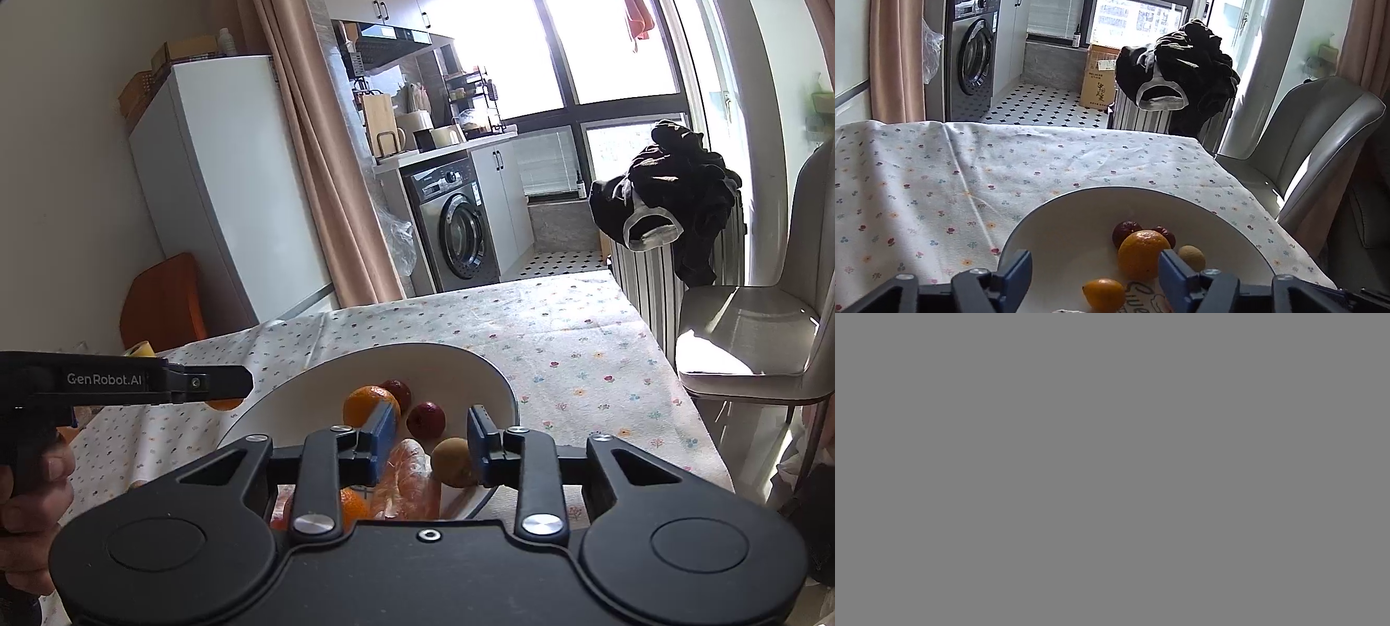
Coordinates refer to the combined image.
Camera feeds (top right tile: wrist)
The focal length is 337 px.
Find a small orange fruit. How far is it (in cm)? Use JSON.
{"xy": [1102, 293], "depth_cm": 21.2}
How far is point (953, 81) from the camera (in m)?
1.514
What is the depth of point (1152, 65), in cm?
111.7
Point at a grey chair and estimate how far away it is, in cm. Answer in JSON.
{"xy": [1320, 141], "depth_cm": 83.3}
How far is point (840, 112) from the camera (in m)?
0.803
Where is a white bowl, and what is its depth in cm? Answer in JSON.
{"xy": [1056, 219], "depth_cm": 25.8}
